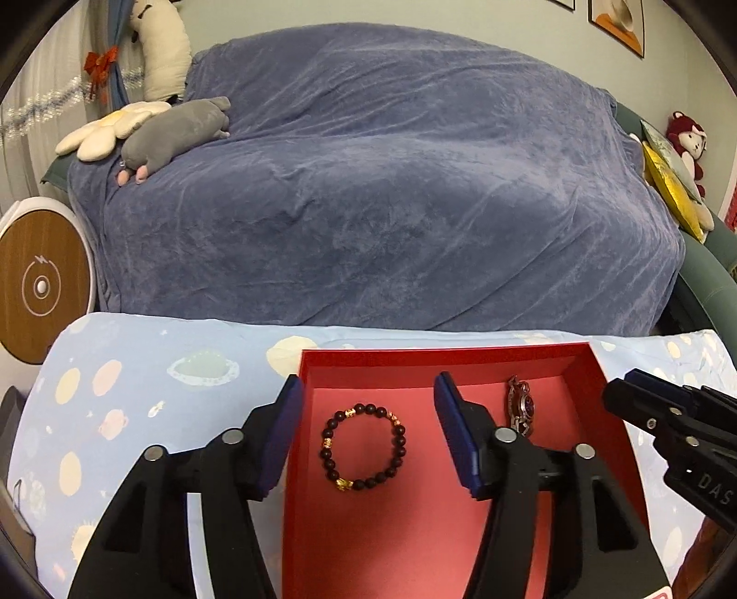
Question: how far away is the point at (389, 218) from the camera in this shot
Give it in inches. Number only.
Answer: 23.8

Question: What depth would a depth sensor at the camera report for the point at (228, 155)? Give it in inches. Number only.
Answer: 24.8

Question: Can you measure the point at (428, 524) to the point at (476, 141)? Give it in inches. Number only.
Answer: 38.2

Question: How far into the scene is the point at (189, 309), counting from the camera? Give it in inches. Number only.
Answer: 29.2

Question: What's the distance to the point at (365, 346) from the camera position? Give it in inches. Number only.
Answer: 9.9

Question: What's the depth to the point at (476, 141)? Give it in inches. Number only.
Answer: 30.0

